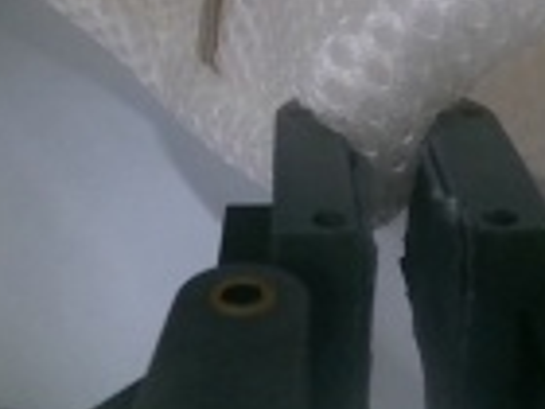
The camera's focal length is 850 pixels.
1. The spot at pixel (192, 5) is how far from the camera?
0.151 m
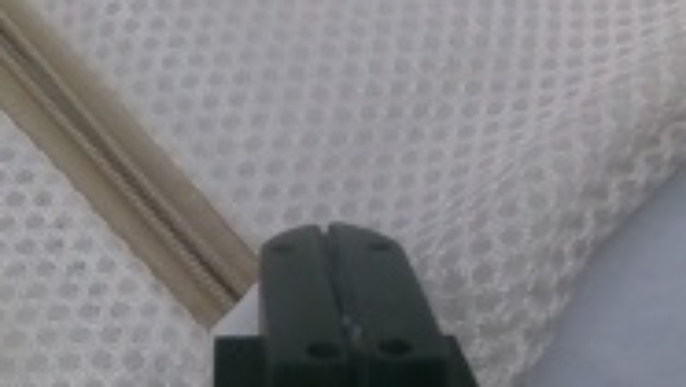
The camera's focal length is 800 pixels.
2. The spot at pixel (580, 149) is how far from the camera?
0.105 m
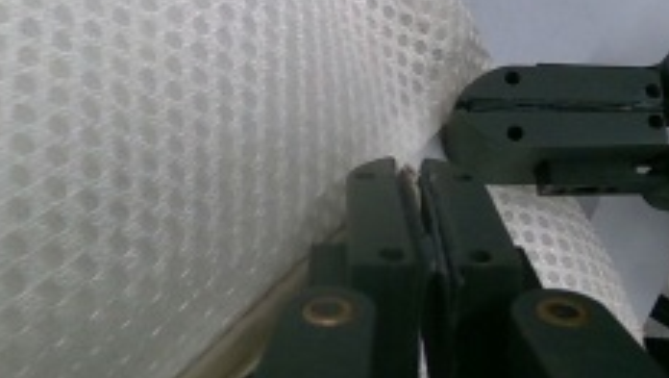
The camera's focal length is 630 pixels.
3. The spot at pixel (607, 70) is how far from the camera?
0.121 m
